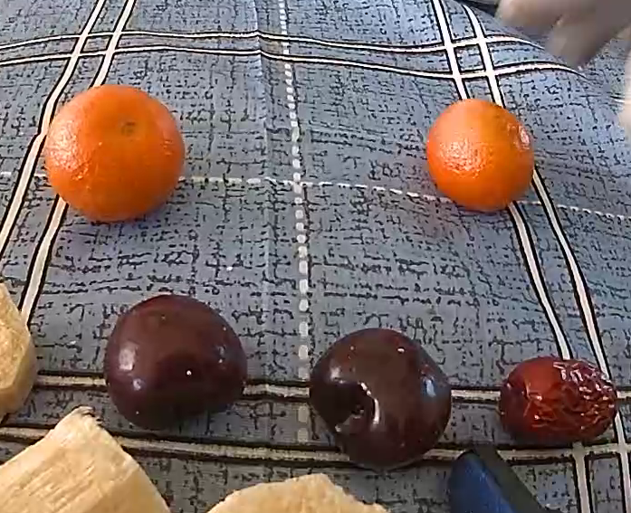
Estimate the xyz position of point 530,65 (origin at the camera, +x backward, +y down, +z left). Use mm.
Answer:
(-224, -84, -98)

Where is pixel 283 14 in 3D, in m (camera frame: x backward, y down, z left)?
(-0.231, -0.107, 0.011)

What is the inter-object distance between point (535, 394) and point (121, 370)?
8.8cm

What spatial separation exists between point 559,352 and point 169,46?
6.86 inches

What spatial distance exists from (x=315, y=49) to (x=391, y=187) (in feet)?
0.262

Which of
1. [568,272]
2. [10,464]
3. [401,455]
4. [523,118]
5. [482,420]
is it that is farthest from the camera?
[523,118]

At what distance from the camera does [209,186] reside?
15.9 centimetres

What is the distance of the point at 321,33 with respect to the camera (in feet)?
0.736

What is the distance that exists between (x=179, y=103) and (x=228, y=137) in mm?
24

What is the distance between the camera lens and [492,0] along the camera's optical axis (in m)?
0.245

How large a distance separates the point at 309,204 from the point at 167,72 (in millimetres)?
79

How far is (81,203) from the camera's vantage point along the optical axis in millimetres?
133

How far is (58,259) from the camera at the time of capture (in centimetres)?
13.5

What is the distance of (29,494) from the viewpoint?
7.4 centimetres

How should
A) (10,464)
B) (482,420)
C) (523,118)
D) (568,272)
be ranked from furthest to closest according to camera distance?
(523,118) → (568,272) → (482,420) → (10,464)

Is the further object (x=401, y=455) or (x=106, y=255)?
(x=106, y=255)

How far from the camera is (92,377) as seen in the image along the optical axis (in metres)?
0.116

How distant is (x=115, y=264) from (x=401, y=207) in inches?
3.28

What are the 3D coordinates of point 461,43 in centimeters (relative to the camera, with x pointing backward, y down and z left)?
(-22.6, -9.2, -6.6)

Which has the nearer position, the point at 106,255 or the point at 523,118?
the point at 106,255

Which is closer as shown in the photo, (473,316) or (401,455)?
(401,455)

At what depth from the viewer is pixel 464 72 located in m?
0.217

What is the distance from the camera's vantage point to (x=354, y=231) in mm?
155
